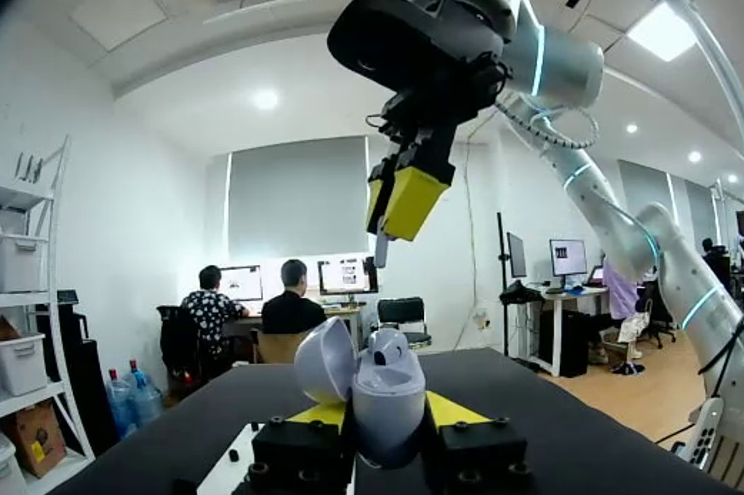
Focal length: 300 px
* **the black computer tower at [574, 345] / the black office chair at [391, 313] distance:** 151.3cm
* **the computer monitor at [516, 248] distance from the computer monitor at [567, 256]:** 68.3cm
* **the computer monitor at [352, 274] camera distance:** 271.6cm
